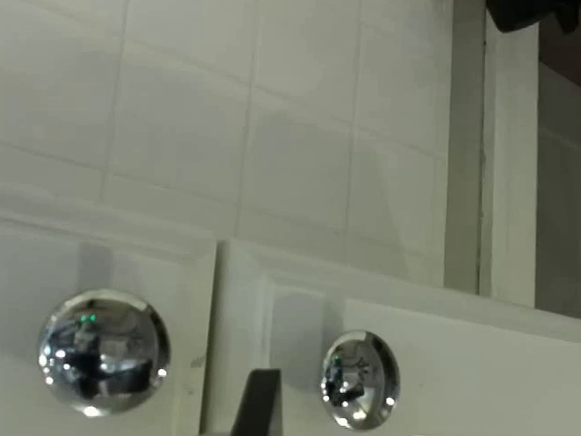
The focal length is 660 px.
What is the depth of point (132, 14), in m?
0.52
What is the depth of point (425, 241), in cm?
67.8
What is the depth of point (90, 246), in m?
0.18
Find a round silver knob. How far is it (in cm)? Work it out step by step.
Location: (105, 342)
Edge pixels: (42, 372), (166, 330)
Size in the image = √((166 − 42)² + (372 − 330)²) = 131 px
Physical size ≈ 3.0 cm
Distance = focal length × physical size / size in the image = 660 × 3.0 / 131 = 15.1 cm
